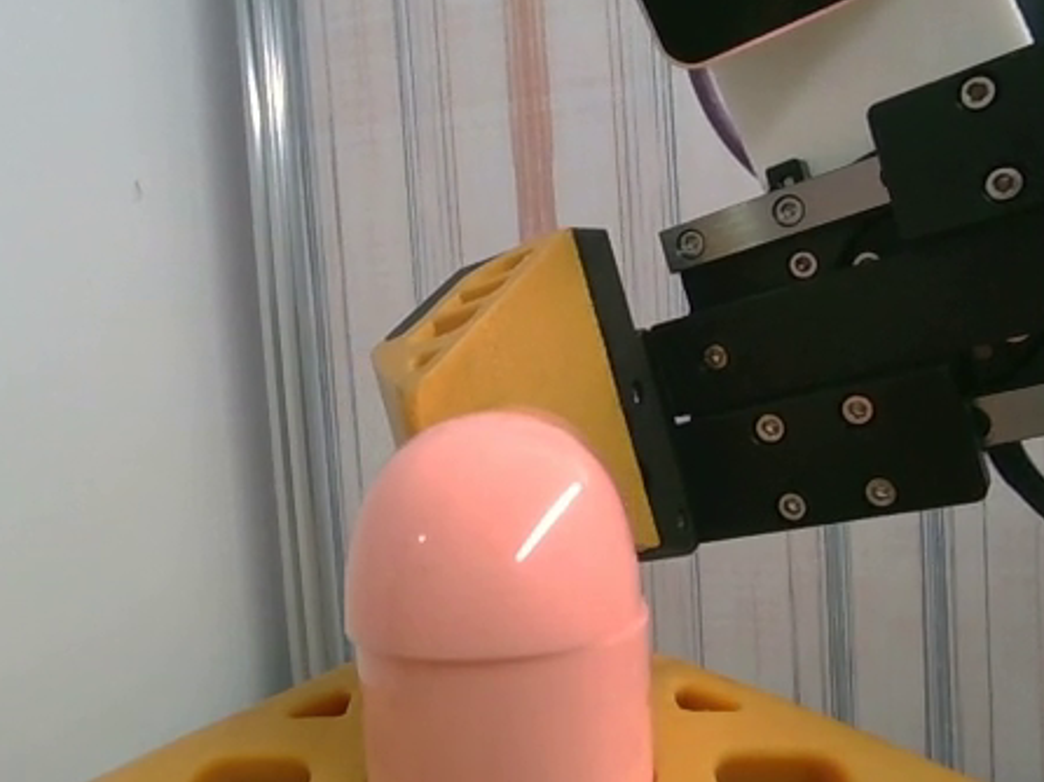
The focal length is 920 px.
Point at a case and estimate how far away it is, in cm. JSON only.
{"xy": [502, 680], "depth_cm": 5.6}
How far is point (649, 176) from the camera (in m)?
0.740
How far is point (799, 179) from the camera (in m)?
0.176
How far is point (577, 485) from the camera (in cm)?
6.3
